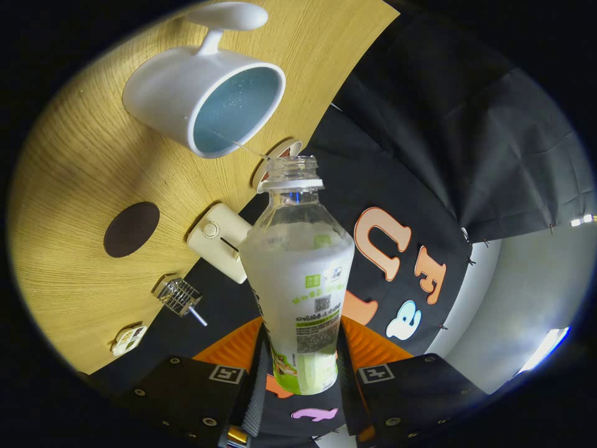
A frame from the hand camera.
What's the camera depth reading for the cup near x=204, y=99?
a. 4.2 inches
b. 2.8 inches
b
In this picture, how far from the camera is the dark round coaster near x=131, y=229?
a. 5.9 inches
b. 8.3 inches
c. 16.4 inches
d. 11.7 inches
b
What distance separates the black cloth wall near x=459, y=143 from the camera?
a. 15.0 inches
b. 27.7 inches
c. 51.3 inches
b
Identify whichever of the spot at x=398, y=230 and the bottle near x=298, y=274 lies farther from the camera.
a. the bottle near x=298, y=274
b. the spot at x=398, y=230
b
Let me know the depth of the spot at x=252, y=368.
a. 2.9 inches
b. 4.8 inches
a
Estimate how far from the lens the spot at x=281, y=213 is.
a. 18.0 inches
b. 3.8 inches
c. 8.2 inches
b
